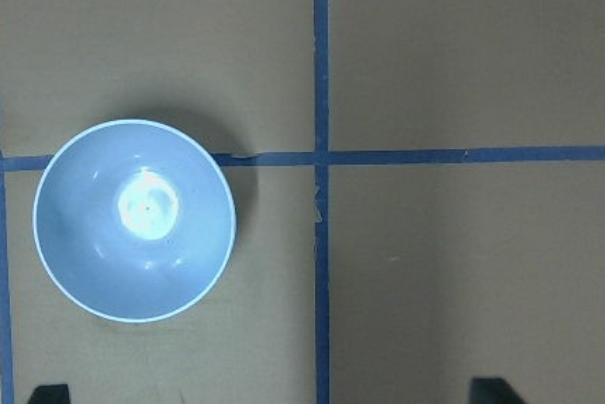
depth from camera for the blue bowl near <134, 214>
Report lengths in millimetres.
Somewhere near 479 millimetres.
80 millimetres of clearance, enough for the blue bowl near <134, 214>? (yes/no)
no
